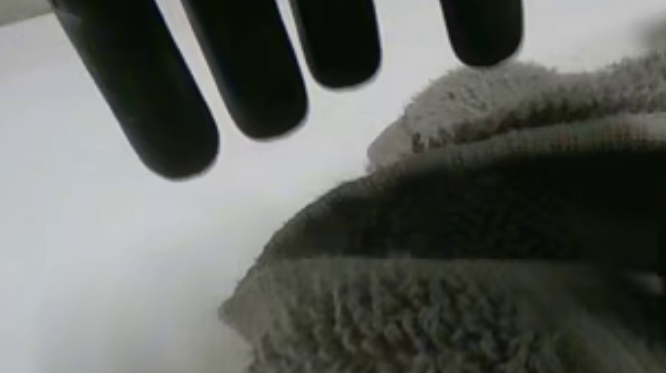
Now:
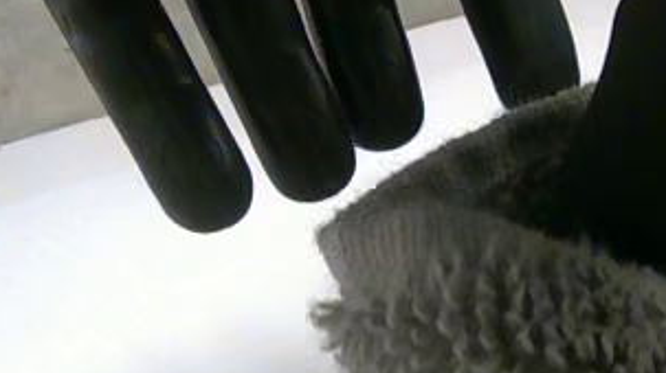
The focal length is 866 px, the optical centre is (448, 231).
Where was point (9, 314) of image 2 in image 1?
[7, 183]
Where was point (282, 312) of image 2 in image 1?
[273, 184]
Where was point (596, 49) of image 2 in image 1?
out of view
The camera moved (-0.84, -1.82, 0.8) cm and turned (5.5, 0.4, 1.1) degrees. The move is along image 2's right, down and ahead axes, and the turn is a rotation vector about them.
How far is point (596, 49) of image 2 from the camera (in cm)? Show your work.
Same point in image 1: out of view, so can't triangulate
Depth ≈ 61.2 cm
